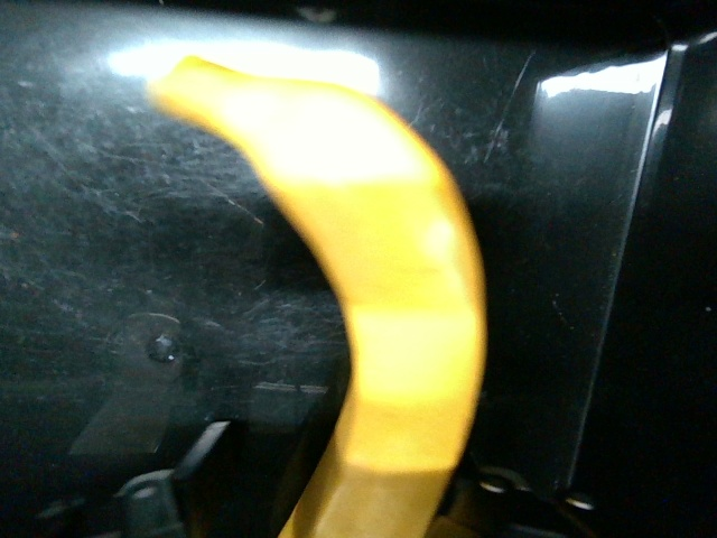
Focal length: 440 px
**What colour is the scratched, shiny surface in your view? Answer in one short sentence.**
The scratched, shiny surface is black.

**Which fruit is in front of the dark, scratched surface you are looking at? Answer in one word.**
Banana

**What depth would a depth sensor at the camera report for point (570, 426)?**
Close to 0.158 m.

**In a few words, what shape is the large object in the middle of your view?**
Long and curved

